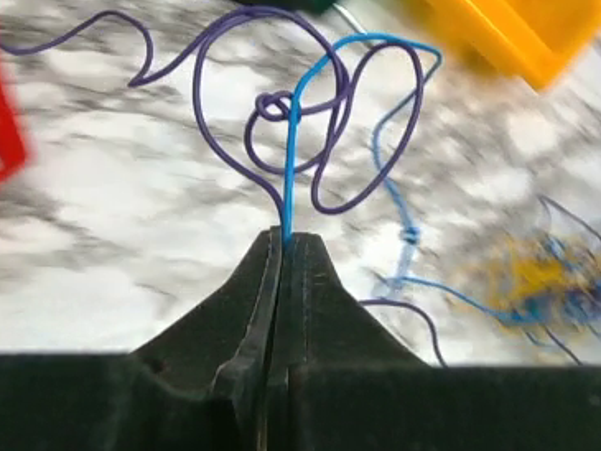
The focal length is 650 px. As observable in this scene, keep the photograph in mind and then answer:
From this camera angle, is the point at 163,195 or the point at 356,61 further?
the point at 356,61

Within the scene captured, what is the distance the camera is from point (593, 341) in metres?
0.437

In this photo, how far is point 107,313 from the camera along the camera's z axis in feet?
0.902

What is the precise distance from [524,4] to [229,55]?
30.7 cm

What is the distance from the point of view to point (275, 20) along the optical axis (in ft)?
1.265

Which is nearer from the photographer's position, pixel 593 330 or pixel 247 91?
pixel 247 91

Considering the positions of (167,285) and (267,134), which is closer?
(167,285)

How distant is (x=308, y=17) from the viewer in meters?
0.393

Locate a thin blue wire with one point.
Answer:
[288, 162]

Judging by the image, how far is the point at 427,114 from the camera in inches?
16.90

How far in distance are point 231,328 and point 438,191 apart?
1.097 feet

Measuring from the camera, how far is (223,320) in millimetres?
94

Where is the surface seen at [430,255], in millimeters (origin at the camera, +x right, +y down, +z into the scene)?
(77, 18, 384)

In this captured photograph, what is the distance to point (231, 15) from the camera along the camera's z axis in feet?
1.193

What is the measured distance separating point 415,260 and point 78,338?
19.4 centimetres

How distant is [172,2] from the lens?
1.146 ft

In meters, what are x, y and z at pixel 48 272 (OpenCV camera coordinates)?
(-0.103, 0.019, 0.268)

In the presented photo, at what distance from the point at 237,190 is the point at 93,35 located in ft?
0.345
